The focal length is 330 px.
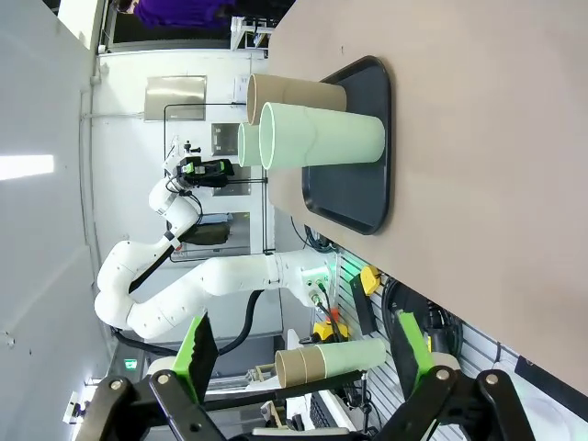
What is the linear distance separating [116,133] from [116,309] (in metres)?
3.741

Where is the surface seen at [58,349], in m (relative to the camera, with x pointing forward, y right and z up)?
(2.437, -2.279, -1.139)

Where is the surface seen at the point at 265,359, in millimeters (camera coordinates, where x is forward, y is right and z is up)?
(4768, -508, -1967)

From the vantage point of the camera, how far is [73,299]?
2991 mm

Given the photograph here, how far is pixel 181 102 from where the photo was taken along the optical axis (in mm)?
3935

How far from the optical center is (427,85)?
1.123 ft

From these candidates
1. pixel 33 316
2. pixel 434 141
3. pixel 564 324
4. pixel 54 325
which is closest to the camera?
pixel 564 324

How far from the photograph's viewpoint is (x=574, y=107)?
0.577 feet

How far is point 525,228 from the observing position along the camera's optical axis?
0.780 ft

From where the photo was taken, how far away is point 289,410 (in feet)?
4.282

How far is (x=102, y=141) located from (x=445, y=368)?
460.7cm

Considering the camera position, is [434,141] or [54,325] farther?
[54,325]

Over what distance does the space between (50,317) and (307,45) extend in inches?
122.98

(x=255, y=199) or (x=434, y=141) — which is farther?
(x=255, y=199)

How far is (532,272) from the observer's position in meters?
0.232

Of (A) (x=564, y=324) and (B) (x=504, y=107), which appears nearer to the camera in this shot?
(A) (x=564, y=324)

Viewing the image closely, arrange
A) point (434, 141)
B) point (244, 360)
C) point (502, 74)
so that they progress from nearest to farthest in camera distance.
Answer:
point (502, 74), point (434, 141), point (244, 360)

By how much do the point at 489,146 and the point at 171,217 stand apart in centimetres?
97.8

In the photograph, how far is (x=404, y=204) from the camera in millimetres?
411

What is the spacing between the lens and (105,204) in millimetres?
3823

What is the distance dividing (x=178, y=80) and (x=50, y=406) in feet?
13.121

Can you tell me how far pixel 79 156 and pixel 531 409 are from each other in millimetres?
4371

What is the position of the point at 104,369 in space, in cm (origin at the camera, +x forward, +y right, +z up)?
(357.8, -254.1, -183.4)
